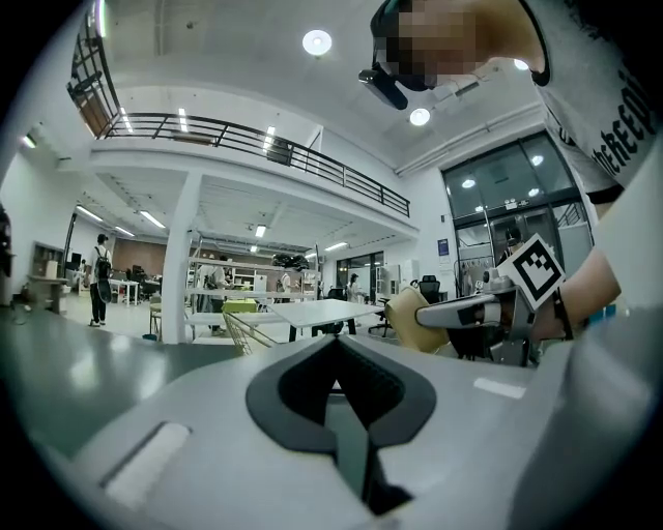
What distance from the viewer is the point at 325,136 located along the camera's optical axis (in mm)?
3306

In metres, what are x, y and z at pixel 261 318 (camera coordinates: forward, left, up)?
(2.242, 1.134, -0.900)

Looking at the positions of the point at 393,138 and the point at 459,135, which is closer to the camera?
the point at 459,135

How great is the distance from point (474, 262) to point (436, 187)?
7.993 ft

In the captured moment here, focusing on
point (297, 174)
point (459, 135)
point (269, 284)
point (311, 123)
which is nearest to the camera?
point (297, 174)

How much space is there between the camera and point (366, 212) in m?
3.221

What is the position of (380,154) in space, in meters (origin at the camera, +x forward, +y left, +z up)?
(4.094, -1.390, 3.191)

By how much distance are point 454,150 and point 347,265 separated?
6.030 metres

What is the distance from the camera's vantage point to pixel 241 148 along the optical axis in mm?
2147

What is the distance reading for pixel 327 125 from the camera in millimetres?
3201

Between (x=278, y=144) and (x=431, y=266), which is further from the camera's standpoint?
(x=431, y=266)

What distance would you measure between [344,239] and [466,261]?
371.5 cm

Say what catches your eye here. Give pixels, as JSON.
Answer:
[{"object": "tan container", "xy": [415, 317]}]

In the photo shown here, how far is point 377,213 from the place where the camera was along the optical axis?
3424 mm

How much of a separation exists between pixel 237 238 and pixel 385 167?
4689mm

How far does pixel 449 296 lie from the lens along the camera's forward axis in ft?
11.426

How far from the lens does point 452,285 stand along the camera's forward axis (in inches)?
136.07

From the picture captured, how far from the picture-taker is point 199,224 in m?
3.692
